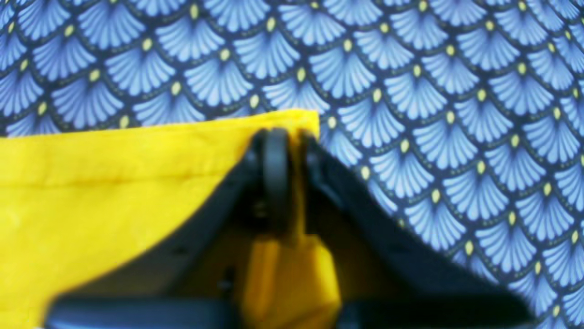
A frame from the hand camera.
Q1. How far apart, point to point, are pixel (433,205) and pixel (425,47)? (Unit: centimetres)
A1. 7.8 cm

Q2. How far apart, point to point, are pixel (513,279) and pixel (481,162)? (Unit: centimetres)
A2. 5.5 cm

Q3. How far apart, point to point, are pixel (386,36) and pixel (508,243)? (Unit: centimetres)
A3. 11.4 cm

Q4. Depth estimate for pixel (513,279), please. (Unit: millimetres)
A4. 114 mm

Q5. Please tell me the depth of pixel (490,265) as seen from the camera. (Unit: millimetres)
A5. 114 mm

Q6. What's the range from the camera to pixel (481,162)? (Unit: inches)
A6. 4.7 in

